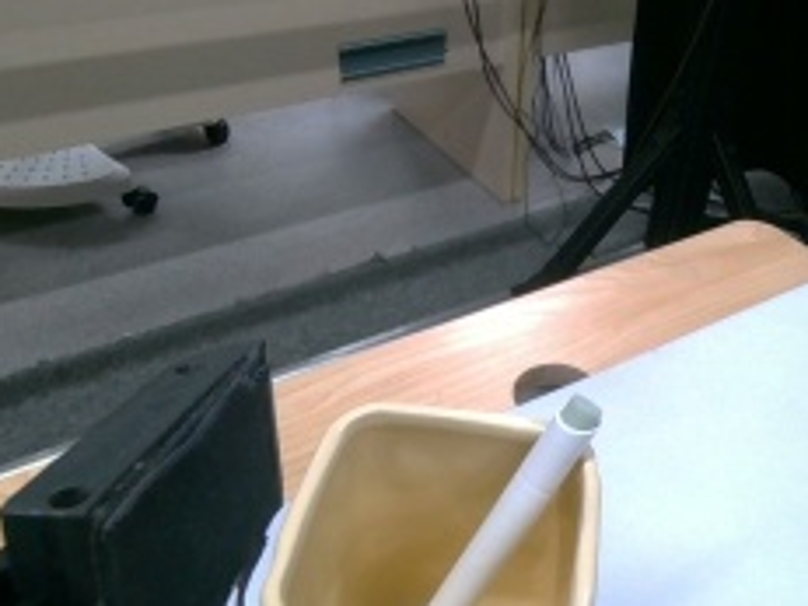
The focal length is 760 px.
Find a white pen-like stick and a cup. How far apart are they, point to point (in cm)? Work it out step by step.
White pen-like stick: at (561, 443), depth: about 21.1 cm
Cup: at (414, 467), depth: about 24.2 cm
Gap in the image plane: about 4.7 cm
Depth gap = 24.2 - 21.1 = 3.1 cm
Straight-line distance = sqrt(gap in the image plane^2 + depth gap^2) = sqrt(4.7^2 + 3.1^2) = 5.6 cm
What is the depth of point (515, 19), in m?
1.477
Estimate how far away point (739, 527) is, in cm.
34.0
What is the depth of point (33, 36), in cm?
106.6
